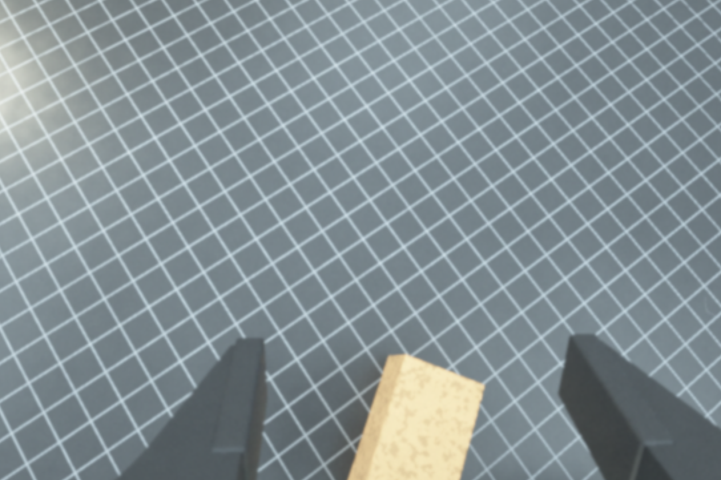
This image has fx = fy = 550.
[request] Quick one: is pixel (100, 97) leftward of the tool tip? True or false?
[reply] true
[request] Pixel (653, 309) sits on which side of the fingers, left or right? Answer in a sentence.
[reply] I'd say right.
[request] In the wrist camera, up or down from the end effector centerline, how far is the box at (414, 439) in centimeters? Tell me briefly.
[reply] 10 cm down relative to the gripper axis.
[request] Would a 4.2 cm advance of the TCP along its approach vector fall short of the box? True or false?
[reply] true
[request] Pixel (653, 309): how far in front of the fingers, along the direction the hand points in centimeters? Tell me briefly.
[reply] 15 cm from the fingertips.
